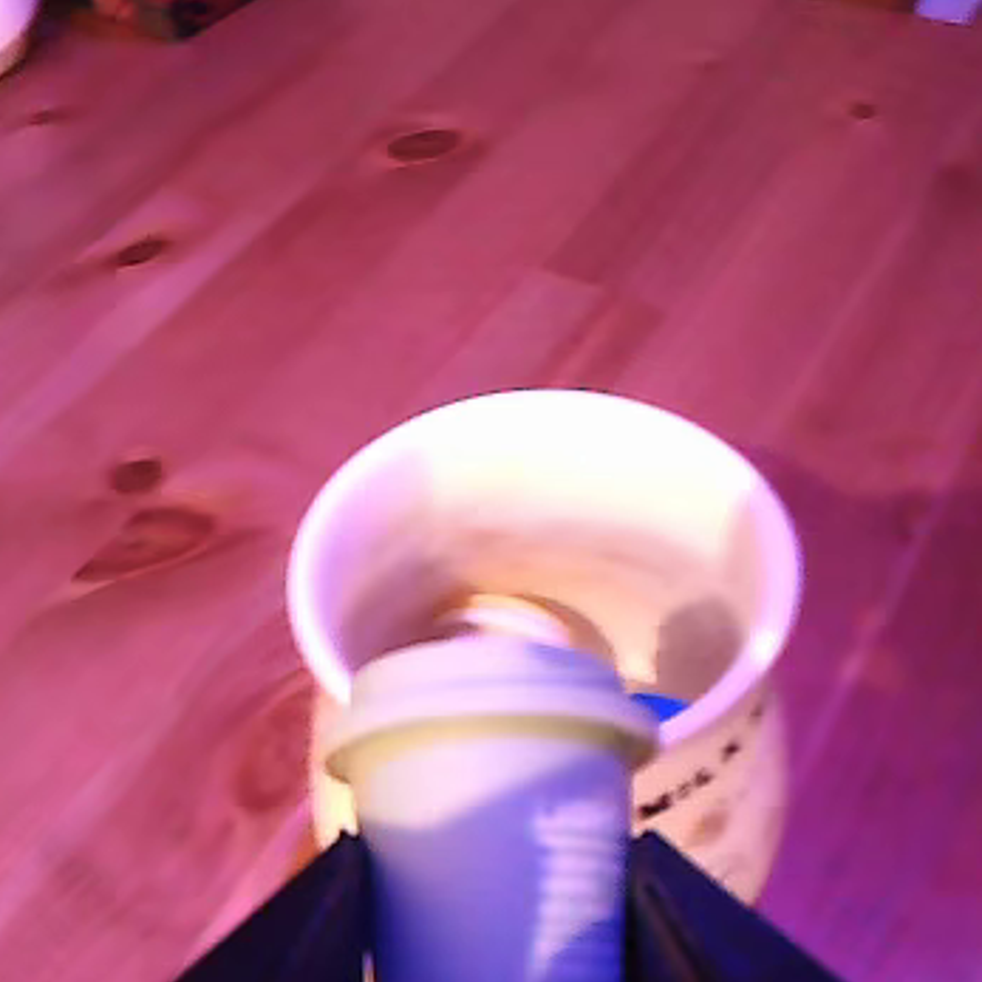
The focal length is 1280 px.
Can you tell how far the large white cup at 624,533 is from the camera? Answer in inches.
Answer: 10 in
